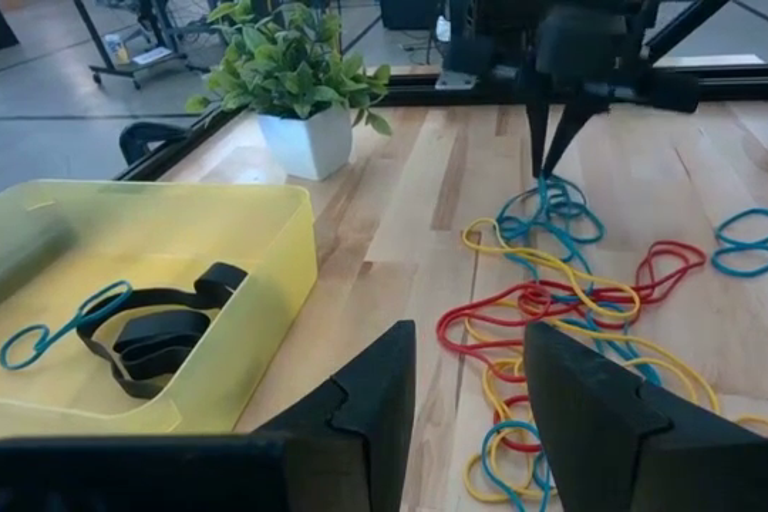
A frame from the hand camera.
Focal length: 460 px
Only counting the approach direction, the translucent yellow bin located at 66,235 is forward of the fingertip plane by 0.269 meters.
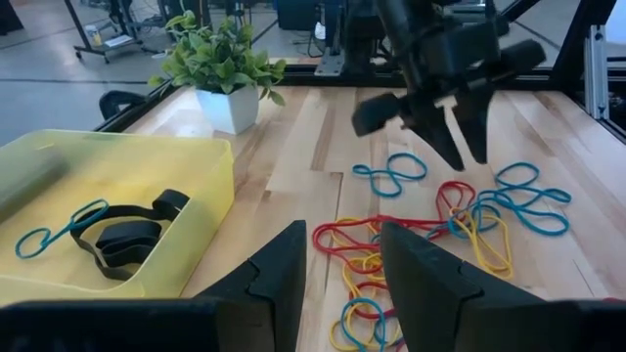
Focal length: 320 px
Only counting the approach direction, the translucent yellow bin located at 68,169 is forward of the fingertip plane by 0.274 meters.
